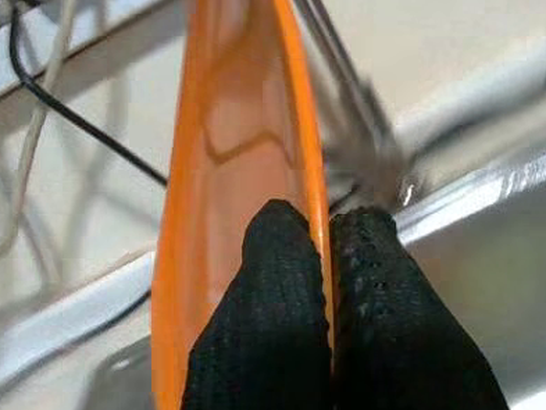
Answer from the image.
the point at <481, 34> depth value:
41 centimeters
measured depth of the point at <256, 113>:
17 centimeters
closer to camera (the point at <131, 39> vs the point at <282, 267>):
the point at <282, 267>
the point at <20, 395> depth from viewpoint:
44 centimeters
